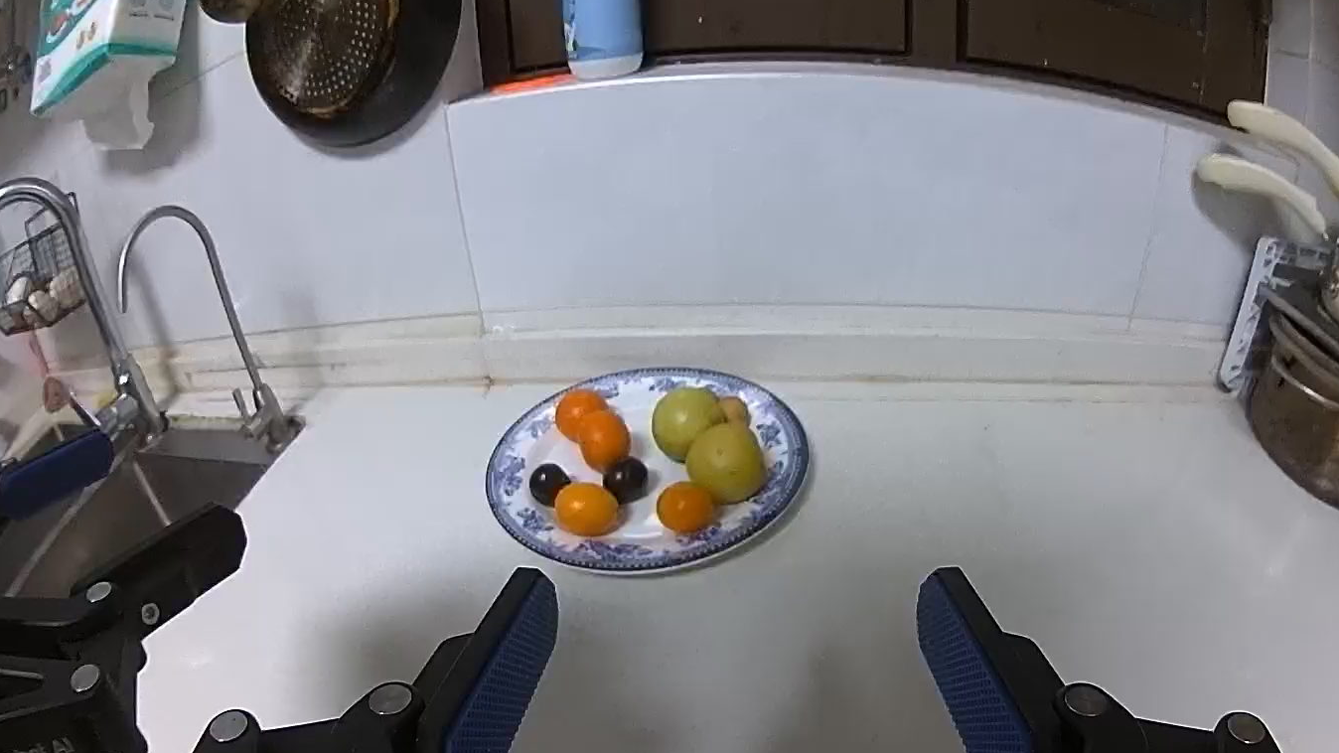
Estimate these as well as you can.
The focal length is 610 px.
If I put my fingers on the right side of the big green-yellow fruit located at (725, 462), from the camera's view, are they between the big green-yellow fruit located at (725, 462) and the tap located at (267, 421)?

No.

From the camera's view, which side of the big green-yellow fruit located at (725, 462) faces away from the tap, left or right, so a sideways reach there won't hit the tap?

Right.

